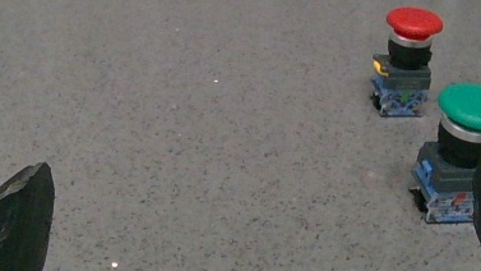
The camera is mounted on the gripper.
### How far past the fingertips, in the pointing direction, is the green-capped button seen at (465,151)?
approximately 13.0 cm

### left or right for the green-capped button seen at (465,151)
right

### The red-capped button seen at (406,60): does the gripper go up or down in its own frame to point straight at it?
down

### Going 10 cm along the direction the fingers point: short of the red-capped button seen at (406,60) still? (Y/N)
Y

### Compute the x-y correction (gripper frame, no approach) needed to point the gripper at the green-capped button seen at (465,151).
right by 12.6 cm, down by 10.5 cm

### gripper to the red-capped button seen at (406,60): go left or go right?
right

